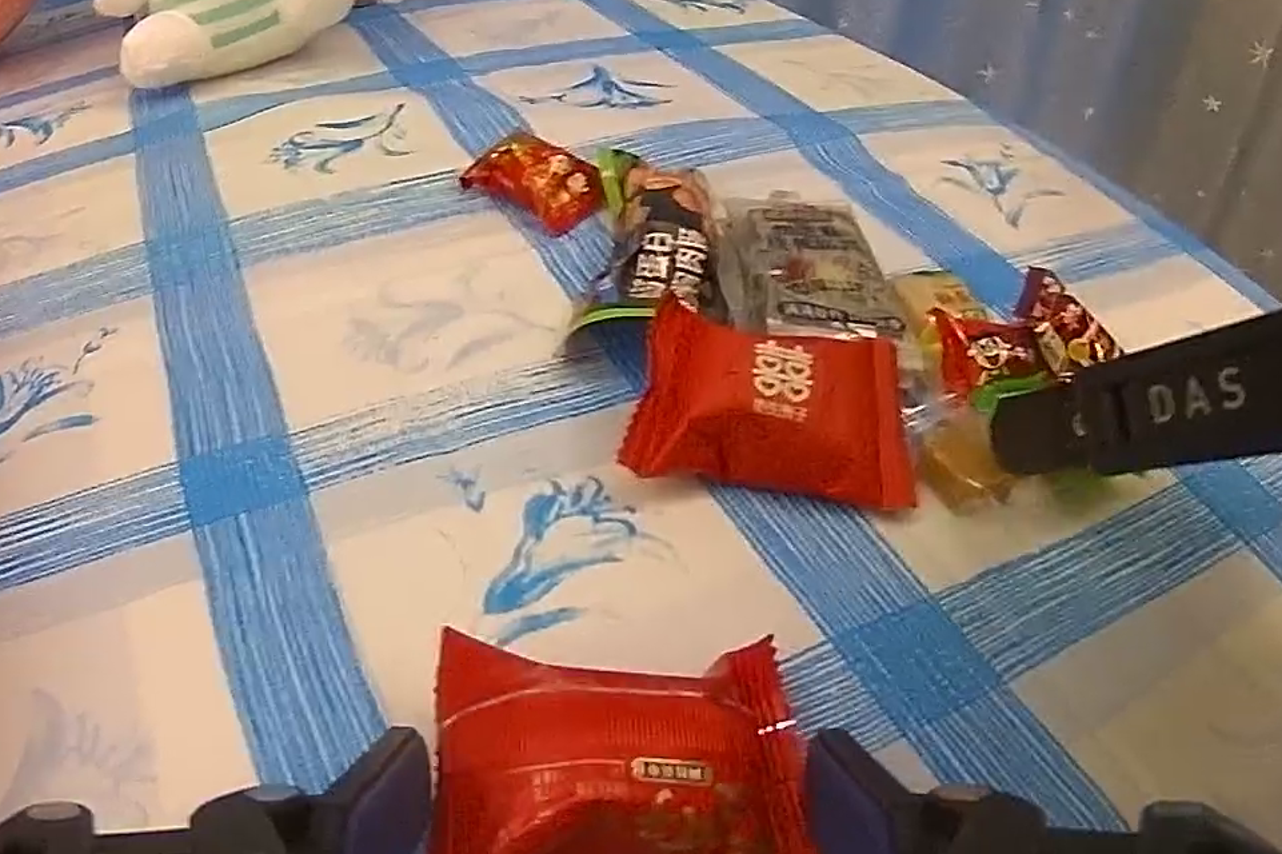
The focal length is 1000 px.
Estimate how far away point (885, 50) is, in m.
0.757
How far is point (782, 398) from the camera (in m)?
0.222
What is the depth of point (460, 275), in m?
0.290
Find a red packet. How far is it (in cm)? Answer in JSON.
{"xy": [783, 411], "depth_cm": 22.1}
